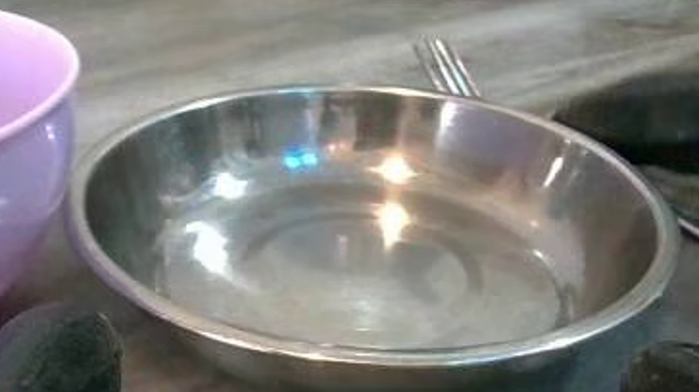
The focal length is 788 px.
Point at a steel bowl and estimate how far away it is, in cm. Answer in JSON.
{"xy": [365, 246], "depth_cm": 24.1}
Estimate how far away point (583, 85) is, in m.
0.39
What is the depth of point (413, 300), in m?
0.22
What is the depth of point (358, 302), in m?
0.22
